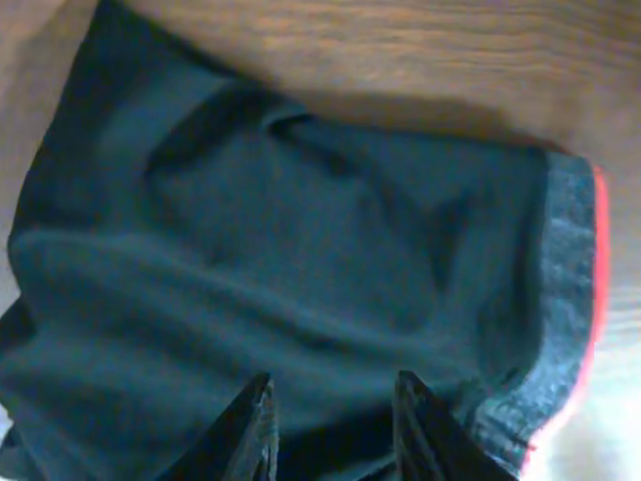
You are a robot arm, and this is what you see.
<question>Which is closer: the spot at pixel x=36, y=128, the spot at pixel x=391, y=120?</question>
<answer>The spot at pixel x=36, y=128.</answer>
<question>Which one is more in the foreground, the spot at pixel x=152, y=80 or the spot at pixel x=221, y=317?</question>
<answer>The spot at pixel x=152, y=80.</answer>
<question>What's the straight distance from the spot at pixel x=55, y=454 over to the spot at pixel x=419, y=344 in mm?</question>
<answer>177 millimeters.</answer>
<question>Work out how far the spot at pixel x=419, y=344 is from the camera's viewpoint. Measure in mm.</question>
<answer>230 millimeters.</answer>
<question>Judging from the image, how far is the spot at pixel x=221, y=317 from the spot at pixel x=526, y=254 in mm?</question>
<answer>162 millimeters.</answer>
<question>Say the depth of the spot at pixel x=526, y=254. Measure in mm.</question>
<answer>230 millimeters.</answer>
